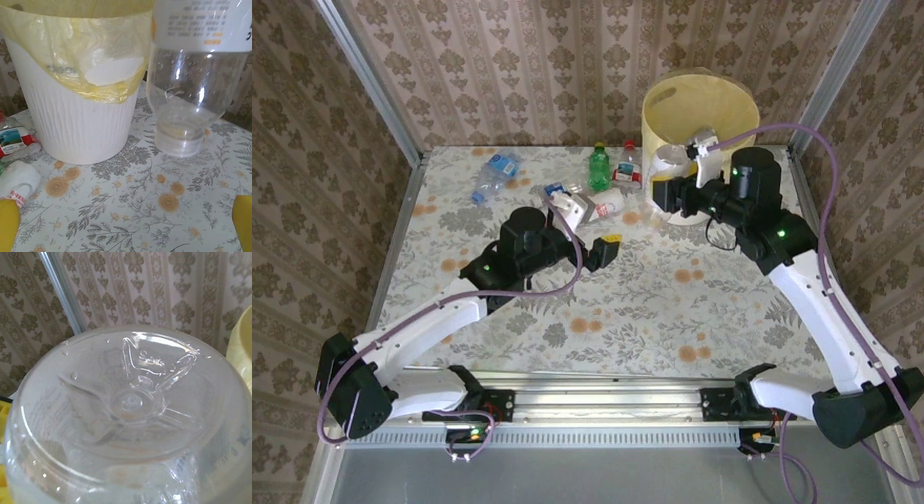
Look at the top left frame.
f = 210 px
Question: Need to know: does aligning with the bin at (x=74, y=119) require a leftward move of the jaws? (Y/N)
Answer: Y

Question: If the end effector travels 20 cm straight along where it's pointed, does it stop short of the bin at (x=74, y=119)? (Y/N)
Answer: Y

